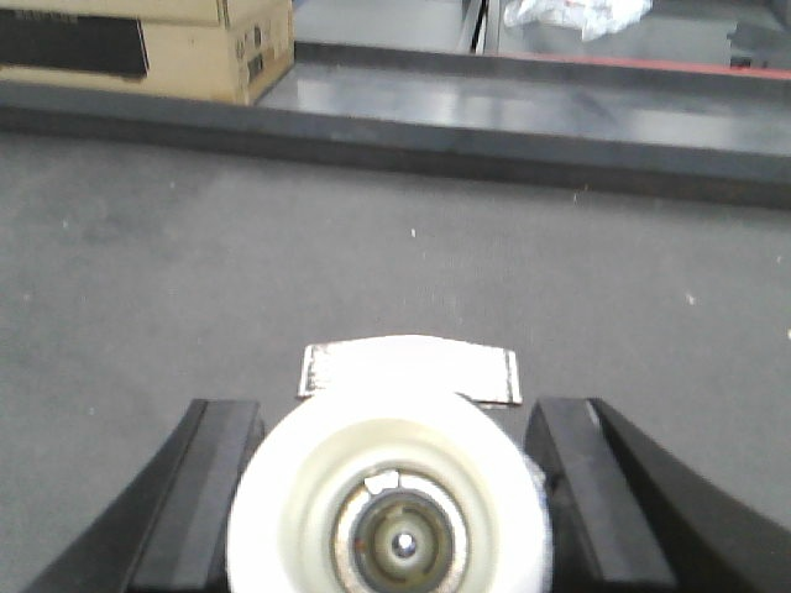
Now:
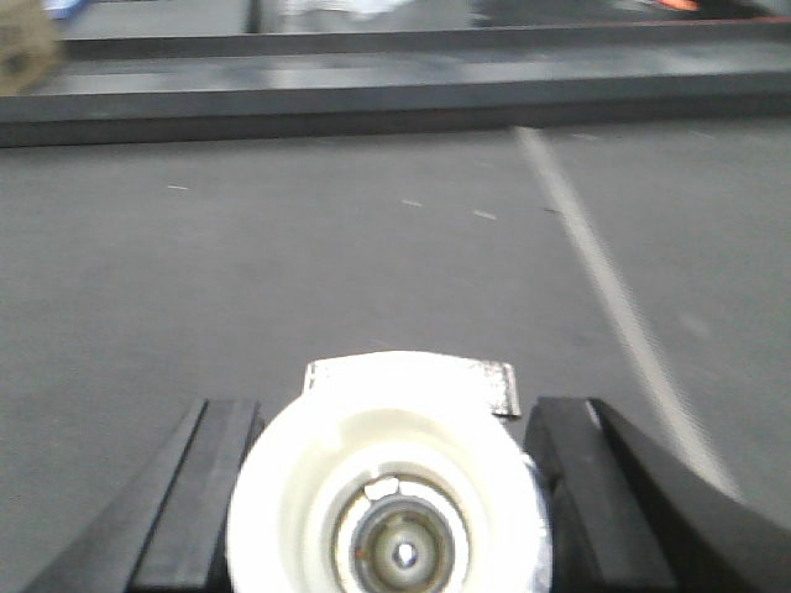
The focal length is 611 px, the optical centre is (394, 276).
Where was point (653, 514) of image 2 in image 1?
on the gripper
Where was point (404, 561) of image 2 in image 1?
moved
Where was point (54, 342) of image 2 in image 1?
[76, 334]
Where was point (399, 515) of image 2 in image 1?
moved
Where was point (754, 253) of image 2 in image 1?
out of view
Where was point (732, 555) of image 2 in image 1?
on the gripper
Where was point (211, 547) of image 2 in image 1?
on the gripper
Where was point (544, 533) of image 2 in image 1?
on the gripper
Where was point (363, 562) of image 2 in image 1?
moved
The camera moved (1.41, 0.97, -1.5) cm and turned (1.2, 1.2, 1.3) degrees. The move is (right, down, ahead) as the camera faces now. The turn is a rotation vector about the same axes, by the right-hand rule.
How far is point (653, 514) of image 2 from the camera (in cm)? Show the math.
Match in image 1: it moves with the camera, so can't triangulate
Depth by eye ≈ 8.2 cm
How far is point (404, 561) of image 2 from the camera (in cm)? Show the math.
Match in image 1: it moved, so can't triangulate
Depth by eye ≈ 9.4 cm
